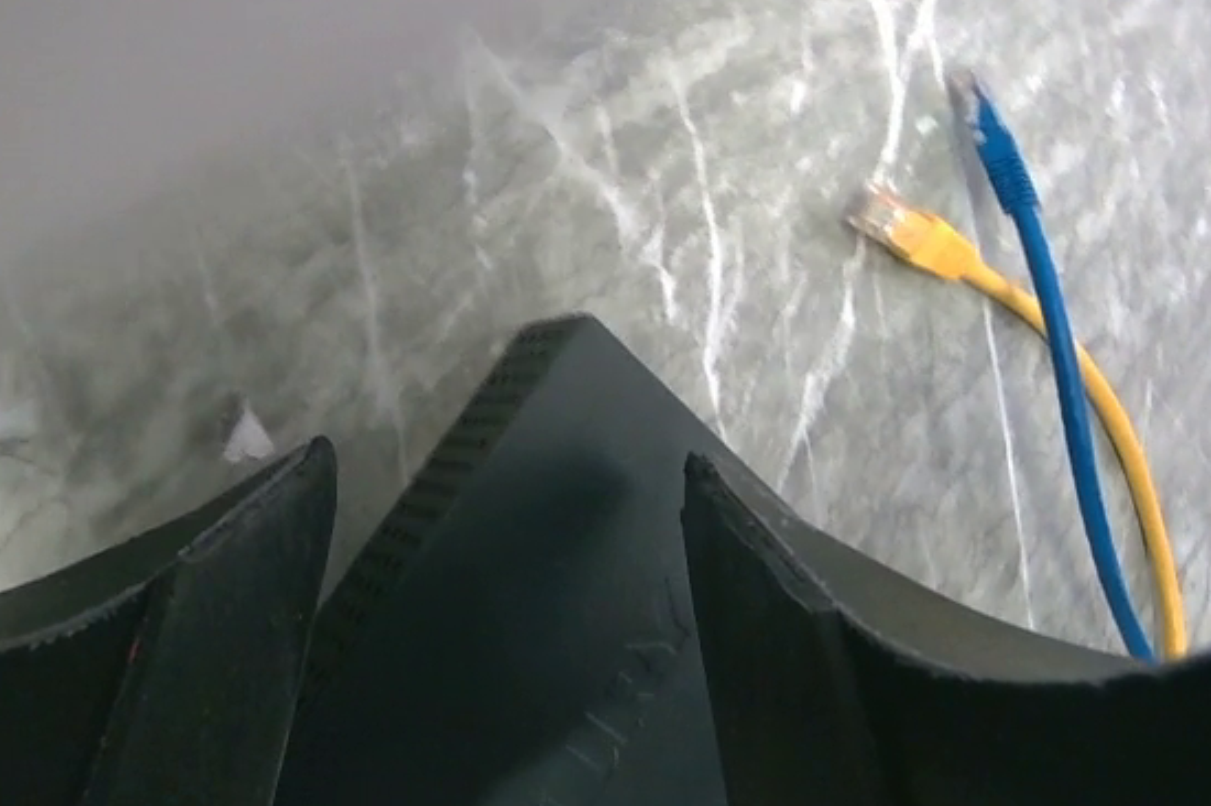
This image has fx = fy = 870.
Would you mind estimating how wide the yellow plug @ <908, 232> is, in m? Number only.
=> 0.015
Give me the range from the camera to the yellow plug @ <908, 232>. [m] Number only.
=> 0.224
